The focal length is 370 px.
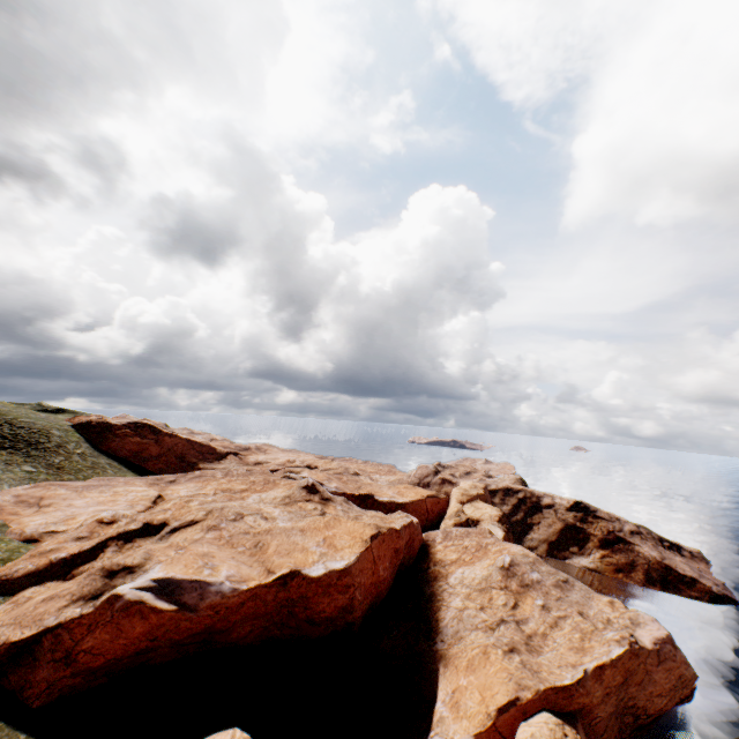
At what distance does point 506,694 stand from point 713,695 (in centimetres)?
2499

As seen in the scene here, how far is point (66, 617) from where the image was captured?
2119 centimetres

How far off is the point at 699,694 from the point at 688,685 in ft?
25.8

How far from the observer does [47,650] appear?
20.6m

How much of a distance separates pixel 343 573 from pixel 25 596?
21632mm

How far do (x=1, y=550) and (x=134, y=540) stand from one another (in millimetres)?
8827

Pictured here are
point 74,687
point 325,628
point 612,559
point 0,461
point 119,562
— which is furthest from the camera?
point 612,559

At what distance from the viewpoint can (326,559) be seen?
102 ft

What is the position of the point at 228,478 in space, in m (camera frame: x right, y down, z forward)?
(-20.98, 16.19, 54.81)

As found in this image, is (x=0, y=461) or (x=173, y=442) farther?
(x=173, y=442)

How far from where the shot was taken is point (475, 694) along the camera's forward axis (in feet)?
85.0

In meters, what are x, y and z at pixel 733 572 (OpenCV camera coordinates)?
(62.36, 34.69, 63.25)

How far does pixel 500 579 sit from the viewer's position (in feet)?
127

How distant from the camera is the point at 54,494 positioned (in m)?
38.8

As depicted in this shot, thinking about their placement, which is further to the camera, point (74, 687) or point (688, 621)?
point (688, 621)

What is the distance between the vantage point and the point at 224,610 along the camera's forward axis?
24562mm

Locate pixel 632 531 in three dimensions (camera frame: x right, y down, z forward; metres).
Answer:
(43.50, 26.87, 61.19)

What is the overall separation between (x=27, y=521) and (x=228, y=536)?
59.0 feet

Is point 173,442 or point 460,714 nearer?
point 460,714

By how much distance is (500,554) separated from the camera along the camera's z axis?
4341 centimetres

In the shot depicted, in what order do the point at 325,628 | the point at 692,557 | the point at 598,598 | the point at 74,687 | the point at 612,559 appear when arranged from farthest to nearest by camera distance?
the point at 692,557
the point at 612,559
the point at 598,598
the point at 325,628
the point at 74,687

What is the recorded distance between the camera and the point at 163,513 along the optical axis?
3478cm

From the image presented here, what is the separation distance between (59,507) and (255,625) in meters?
24.9
